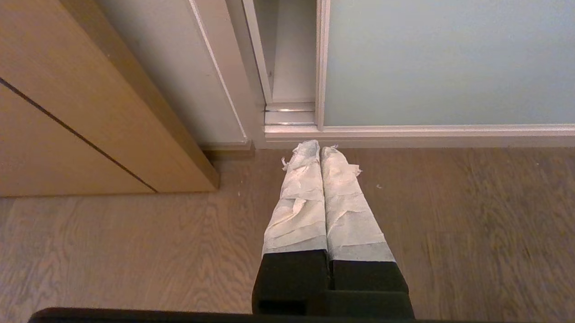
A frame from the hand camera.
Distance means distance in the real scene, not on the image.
**I'd like to know the distance between pixel (542, 298) and pixel (104, 244). Roughly is fine. Say it as you would aloud.**
One hundred one centimetres.

**Find the distance between pixel (104, 244) and the camera. Roughly is fine. Say it as you would aloud.**
Seventy-four centimetres.

**which one closer to camera, pixel (373, 15) or pixel (542, 298)?**
Pixel (373, 15).

**Is pixel (497, 194) nearer to the point the photo was taken from than pixel (16, 95)? Yes or no?**
No.

**What's the camera's distance to pixel (233, 159)? Roughly is fine. Say it as you would aloud.**
Eighty-one centimetres.

**Can you tell how far pixel (387, 21) is from the camera? Roughly is fine. Say it as you would aloud.**
Forty-six centimetres.

**need distance pixel (387, 21) to pixel (373, 15)
Roughly is fine. Say it as you would aloud.**
Three centimetres.

**Give an estimate of the distance between pixel (16, 95) and pixel (497, 194). Roughly is fine. Say it as you would aloud.**
Ninety-six centimetres.

